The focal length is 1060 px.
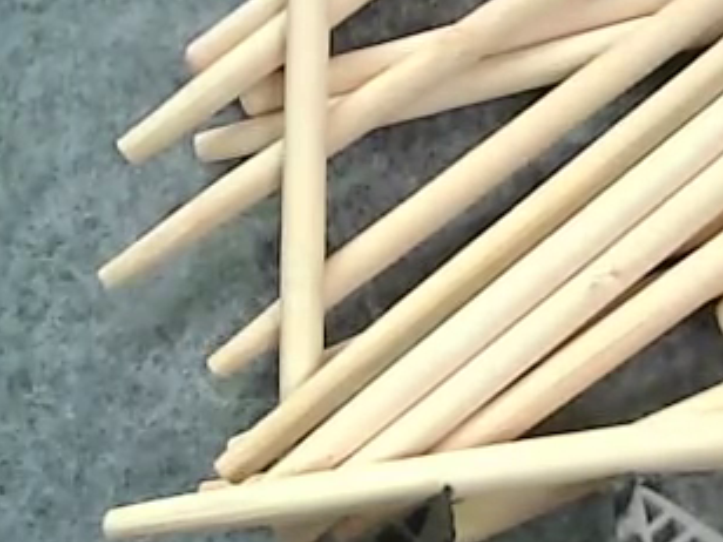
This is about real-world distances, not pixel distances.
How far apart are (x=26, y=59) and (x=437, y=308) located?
0.254ft

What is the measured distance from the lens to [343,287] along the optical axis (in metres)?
0.14

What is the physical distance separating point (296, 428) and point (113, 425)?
3.3cm

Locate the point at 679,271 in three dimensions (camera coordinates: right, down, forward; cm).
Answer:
(3.8, 0.0, 12.5)

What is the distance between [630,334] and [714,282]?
12mm

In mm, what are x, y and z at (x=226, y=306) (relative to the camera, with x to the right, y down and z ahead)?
(-19, 5, 153)

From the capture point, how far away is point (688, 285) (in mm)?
124

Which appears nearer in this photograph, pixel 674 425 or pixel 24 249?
pixel 674 425

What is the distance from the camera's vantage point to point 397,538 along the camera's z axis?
11.7 centimetres

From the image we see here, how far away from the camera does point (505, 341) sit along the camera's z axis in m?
0.13

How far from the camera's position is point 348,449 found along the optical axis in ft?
0.43

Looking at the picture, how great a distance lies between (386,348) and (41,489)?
57mm

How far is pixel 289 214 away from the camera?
138 millimetres

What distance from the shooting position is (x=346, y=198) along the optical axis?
0.495ft

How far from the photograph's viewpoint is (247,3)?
15.1cm

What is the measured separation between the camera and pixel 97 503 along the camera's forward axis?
153 mm

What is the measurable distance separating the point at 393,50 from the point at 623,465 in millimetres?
63

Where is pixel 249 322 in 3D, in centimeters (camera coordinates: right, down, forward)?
(-1.5, 0.7, 15.2)

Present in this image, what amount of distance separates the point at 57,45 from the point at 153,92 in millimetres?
17
